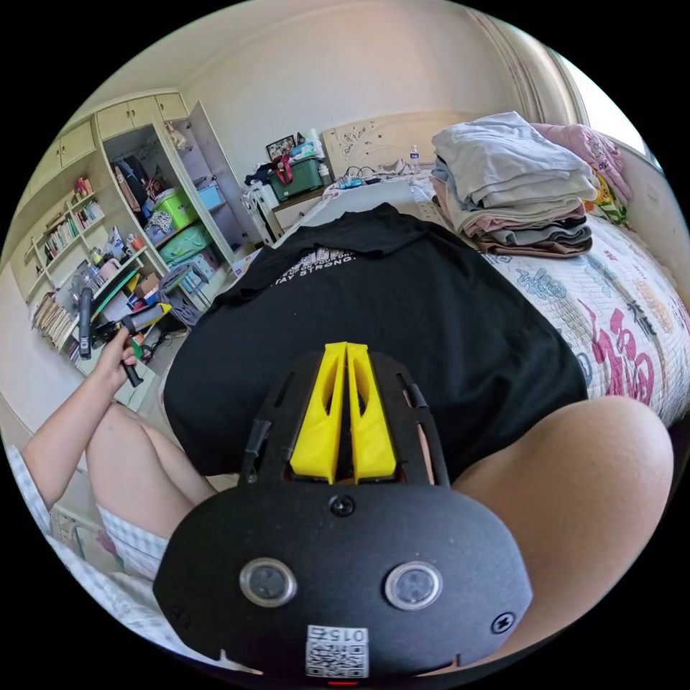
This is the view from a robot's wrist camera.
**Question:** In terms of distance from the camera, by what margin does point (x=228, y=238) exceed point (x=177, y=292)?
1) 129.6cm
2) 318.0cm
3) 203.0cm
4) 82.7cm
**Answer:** 1

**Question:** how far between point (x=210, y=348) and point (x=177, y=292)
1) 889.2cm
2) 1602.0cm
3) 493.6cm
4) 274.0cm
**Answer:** 4

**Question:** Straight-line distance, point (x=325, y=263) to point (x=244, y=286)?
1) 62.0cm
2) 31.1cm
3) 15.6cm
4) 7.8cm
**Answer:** 2

